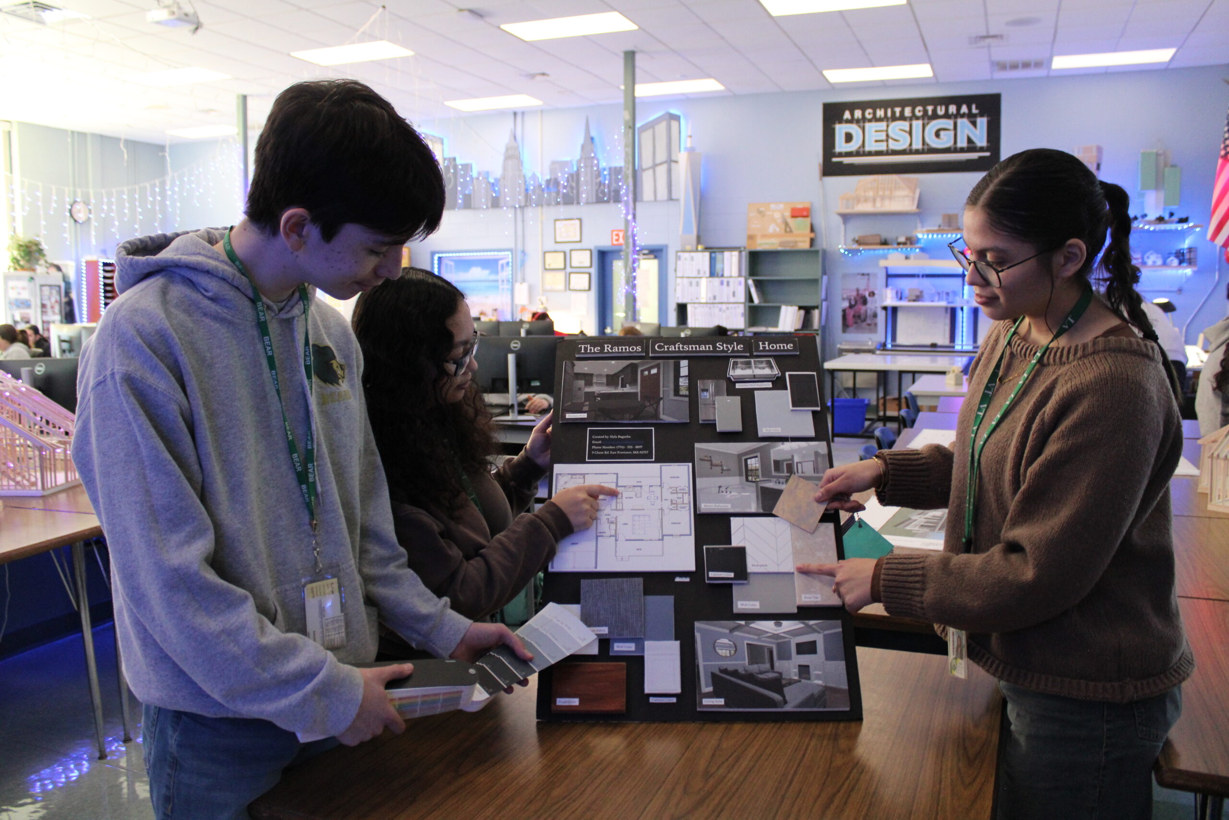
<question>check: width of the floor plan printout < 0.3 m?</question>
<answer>yes</answer>
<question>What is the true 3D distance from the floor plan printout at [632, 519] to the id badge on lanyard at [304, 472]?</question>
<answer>roughly 0.54 m</answer>
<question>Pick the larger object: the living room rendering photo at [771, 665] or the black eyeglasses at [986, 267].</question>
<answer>the living room rendering photo</answer>
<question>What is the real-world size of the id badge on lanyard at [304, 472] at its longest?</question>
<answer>roughly 0.57 m</answer>
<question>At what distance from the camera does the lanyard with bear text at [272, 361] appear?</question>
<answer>roughly 1.48 m</answer>
